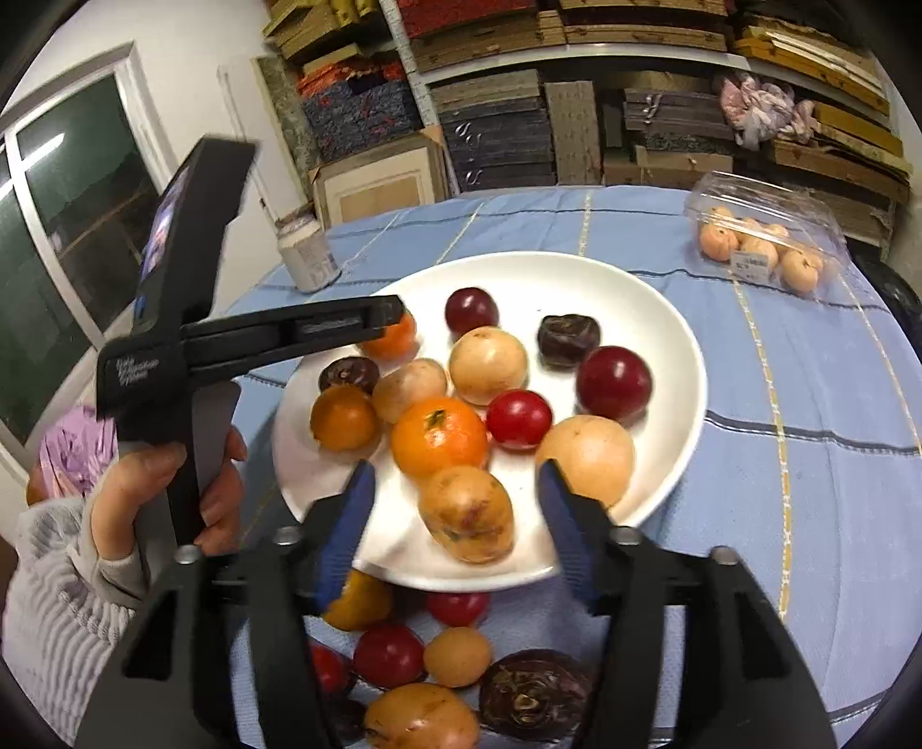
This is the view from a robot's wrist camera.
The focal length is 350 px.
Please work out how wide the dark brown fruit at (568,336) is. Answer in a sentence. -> It measures about 0.037 meters.
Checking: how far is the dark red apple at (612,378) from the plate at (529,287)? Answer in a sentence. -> They're about 0.140 meters apart.
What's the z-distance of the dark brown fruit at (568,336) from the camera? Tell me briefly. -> 0.198 meters from the camera.
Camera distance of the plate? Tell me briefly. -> About 0.272 meters from the camera.
